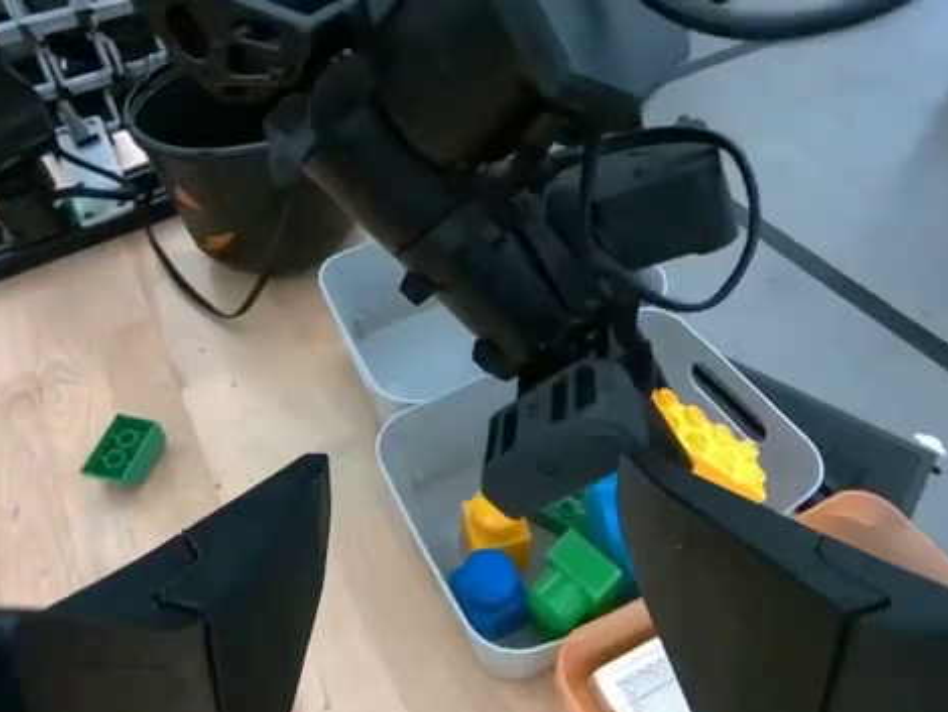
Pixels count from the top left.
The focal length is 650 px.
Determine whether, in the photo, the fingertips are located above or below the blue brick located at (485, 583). The fingertips appear above the blue brick located at (485, 583) in the photo.
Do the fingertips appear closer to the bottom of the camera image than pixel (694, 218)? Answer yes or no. Yes.
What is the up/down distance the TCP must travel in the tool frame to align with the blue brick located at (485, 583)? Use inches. Shift 5.9 inches down to line up.
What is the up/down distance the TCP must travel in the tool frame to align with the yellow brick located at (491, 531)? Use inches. Shift 5.6 inches down to line up.
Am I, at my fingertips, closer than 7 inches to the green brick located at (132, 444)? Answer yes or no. No
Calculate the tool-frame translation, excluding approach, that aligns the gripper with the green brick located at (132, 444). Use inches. Shift 7.6 inches left and 5.6 inches down.
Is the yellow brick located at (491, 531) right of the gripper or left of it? Right, judging by the image.
